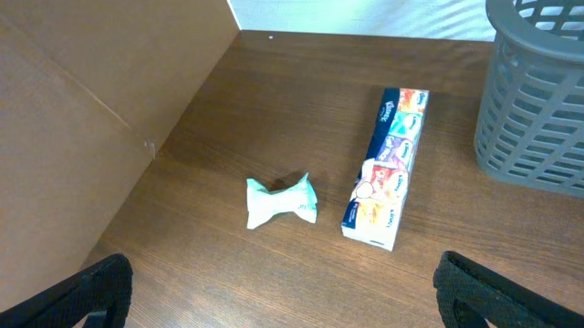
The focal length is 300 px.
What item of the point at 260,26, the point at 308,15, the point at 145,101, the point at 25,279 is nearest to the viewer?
the point at 25,279

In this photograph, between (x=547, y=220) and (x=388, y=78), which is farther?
(x=388, y=78)

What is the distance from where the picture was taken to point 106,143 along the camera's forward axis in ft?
1.817

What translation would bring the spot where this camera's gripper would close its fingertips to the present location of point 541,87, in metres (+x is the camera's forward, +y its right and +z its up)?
(0.156, 0.214, 0.100)

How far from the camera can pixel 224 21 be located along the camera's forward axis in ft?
2.513

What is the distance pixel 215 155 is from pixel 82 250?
30.7 cm

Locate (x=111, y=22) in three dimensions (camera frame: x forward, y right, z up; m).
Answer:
(0.512, -0.316, 0.250)

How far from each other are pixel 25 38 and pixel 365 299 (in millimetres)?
601

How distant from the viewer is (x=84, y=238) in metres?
0.555

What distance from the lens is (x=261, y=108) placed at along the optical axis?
64.8cm

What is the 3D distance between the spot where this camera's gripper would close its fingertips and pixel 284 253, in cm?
39.2

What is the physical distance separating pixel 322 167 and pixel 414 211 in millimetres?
170

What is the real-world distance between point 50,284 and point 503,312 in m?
0.681

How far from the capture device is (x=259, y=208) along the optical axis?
19.22 inches

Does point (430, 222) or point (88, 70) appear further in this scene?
point (88, 70)

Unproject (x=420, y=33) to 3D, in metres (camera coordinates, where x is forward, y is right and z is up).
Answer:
(0.629, 0.272, 0.282)

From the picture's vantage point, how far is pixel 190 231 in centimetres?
53.9

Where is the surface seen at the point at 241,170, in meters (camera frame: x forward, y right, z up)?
(0.577, -0.100, -0.011)

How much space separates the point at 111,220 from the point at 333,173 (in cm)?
45.8

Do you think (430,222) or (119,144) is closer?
(430,222)

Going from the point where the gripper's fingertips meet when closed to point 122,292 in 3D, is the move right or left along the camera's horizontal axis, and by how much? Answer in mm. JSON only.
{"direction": "left", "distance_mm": 51}

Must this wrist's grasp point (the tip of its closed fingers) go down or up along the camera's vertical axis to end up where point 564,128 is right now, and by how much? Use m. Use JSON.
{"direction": "up", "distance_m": 0.070}

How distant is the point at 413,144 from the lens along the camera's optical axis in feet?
1.484

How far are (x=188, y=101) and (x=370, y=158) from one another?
47.4cm

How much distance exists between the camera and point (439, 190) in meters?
0.459

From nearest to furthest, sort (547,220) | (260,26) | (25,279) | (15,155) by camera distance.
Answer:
(547,220) < (15,155) < (25,279) < (260,26)

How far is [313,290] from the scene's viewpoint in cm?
43.4
